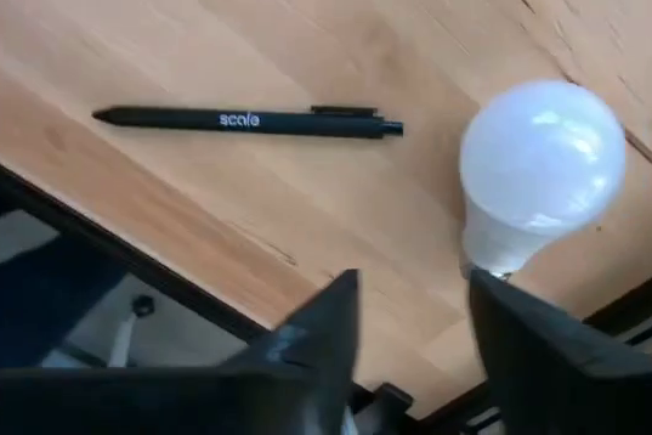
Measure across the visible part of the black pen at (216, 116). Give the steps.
Physical size ≈ 14.6 cm
Edges: (97, 111), (402, 124)
Apparent size = √((402 - 97)² + (124 - 111)²) = 305 px
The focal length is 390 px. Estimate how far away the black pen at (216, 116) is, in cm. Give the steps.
Depth = focal length · physical size / apparent size = 390 · 14.6 / 305 = 18.7 cm
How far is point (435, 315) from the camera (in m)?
0.241
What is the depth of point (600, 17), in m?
0.155
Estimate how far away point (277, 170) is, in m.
0.199
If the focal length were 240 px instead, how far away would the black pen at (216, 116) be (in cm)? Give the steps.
Depth = focal length · physical size / apparent size = 240 · 14.6 / 305 = 11.5 cm
